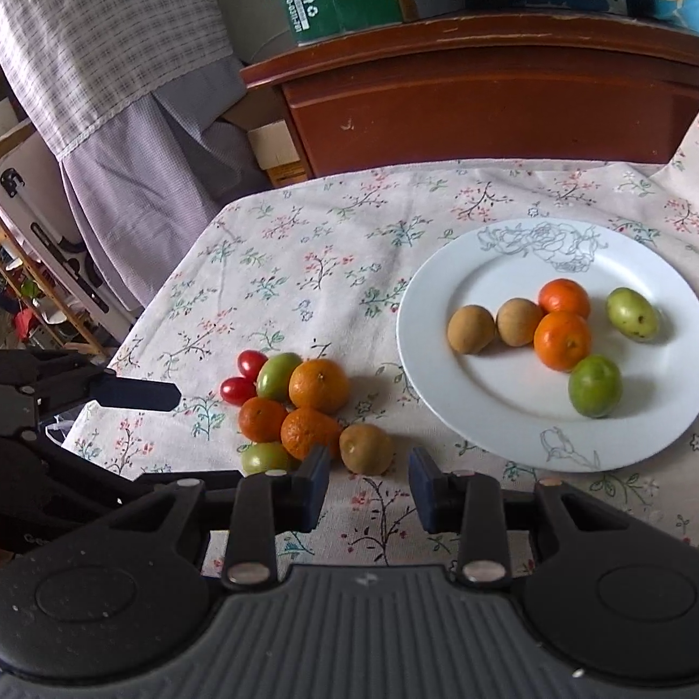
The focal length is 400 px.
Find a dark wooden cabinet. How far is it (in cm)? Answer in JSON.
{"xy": [495, 97], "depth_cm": 29.9}
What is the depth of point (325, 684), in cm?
3.6
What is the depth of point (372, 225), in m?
0.353
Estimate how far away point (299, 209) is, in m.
0.416
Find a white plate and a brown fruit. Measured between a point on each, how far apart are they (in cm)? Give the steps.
White plate: at (656, 420), depth ~ 16.5 cm
Brown fruit: at (366, 448), depth ~ 19.1 cm
Gap in the image plane ~ 15.0 cm
Depth gap = 19.1 - 16.5 = 2.6 cm
Straight-line distance = sqrt(gap in the image plane**2 + depth gap**2) = sqrt(15.0**2 + 2.6**2) = 15.2 cm
